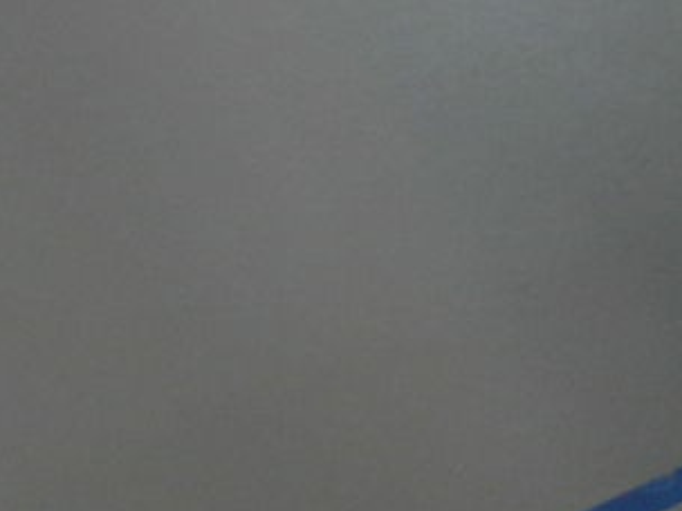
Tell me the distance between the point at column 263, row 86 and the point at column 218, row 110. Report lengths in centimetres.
2.0cm
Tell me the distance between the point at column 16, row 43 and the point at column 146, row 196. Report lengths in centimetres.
8.1cm
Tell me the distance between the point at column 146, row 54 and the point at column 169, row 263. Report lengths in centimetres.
8.4cm
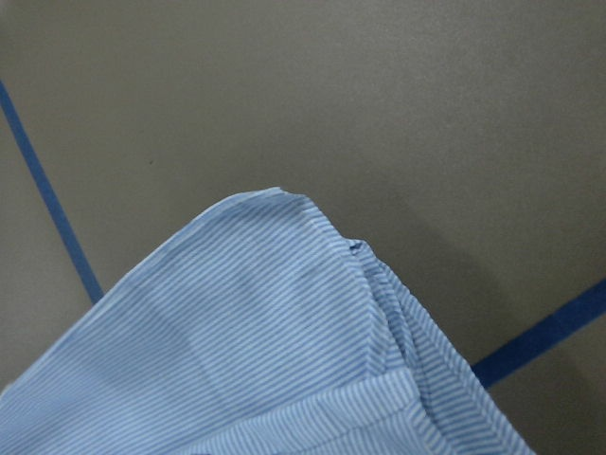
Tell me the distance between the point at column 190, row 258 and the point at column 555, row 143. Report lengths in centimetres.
16.6cm
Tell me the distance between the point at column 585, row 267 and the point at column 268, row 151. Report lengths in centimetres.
14.9cm
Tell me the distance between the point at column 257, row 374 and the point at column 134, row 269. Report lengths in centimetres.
7.8cm
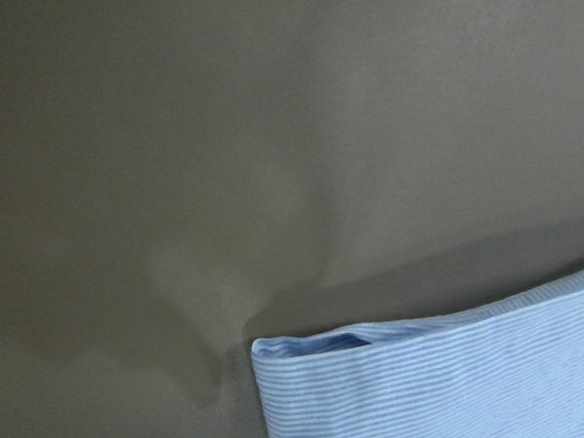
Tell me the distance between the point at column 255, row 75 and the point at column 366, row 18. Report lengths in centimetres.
4.3cm
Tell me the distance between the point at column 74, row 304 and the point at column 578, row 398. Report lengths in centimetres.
23.4cm
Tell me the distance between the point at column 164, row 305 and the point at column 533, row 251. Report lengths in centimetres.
16.4cm
